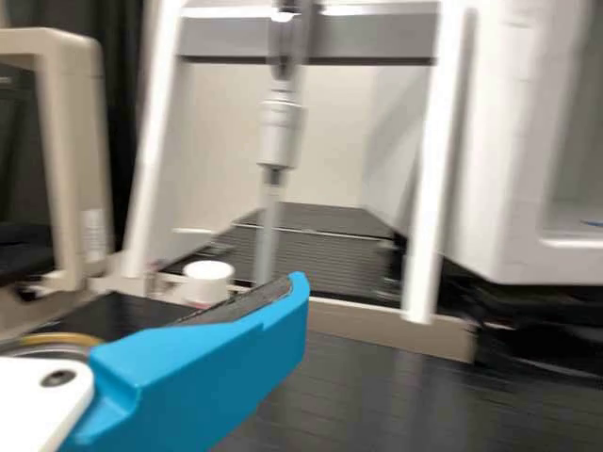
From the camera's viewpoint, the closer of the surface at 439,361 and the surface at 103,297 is the surface at 439,361.
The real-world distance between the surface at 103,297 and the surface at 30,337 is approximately 4.6 inches.
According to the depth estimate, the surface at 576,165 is 23.9 inches from the camera.
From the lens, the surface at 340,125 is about 44.8 inches away.
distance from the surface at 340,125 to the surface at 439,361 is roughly 36.1 inches
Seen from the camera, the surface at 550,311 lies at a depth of 13.1 inches.
